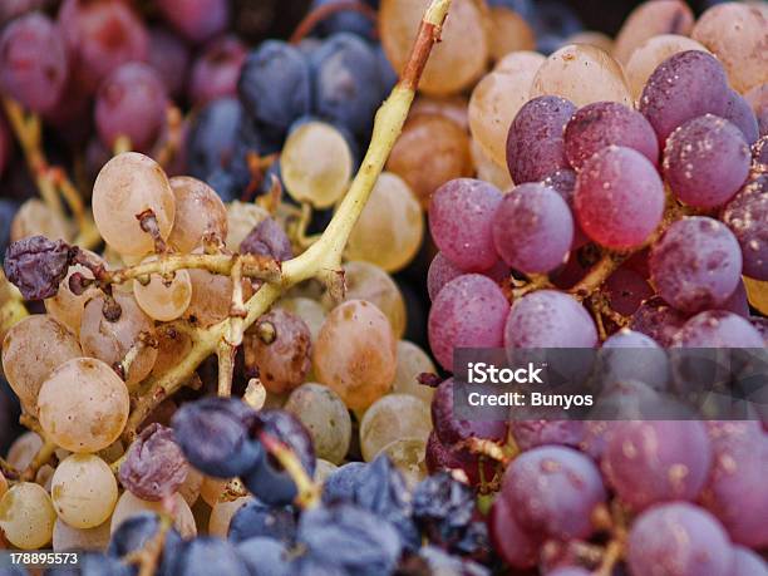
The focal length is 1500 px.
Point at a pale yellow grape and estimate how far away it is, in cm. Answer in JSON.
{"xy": [501, 102], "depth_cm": 30.5}
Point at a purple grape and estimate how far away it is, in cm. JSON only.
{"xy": [656, 461], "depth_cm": 21.3}
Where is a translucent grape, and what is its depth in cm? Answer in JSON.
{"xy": [355, 353], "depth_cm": 28.9}
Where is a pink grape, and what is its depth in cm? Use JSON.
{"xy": [619, 198], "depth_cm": 24.3}
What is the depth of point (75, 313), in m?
0.283
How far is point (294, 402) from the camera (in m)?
0.286
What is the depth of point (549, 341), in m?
0.237
